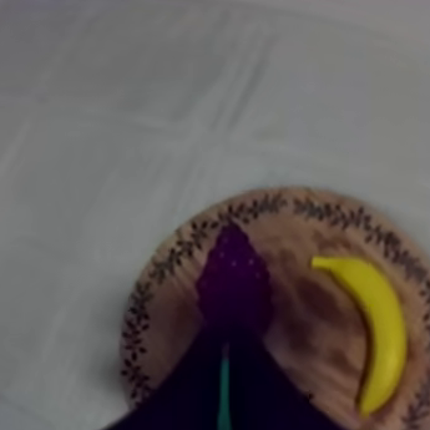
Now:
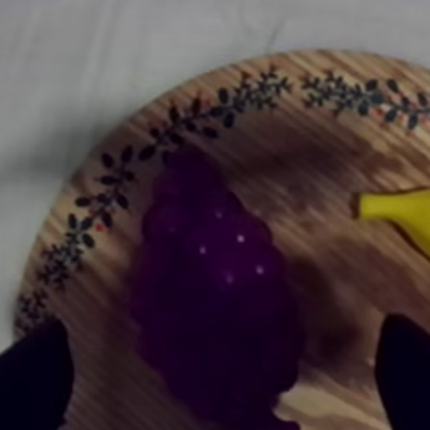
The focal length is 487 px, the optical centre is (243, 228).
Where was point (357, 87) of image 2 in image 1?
[319, 206]
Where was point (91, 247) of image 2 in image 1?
[179, 265]
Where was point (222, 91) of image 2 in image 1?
[254, 201]
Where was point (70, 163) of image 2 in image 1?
[176, 224]
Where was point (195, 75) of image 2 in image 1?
[243, 192]
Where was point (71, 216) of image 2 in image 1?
[172, 249]
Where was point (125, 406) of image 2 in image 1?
[180, 347]
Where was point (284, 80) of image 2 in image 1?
[285, 200]
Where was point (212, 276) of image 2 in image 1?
[237, 272]
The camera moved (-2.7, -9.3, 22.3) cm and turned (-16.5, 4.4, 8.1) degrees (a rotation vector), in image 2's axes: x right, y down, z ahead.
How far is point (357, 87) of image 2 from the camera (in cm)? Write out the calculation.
Match in image 1: (319, 206)
Lens distortion: too large to triangulate
Estimated depth ≈ 21.3 cm
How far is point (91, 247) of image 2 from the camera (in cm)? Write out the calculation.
Match in image 1: (179, 265)
Lens distortion: too large to triangulate
Estimated depth ≈ 21.6 cm
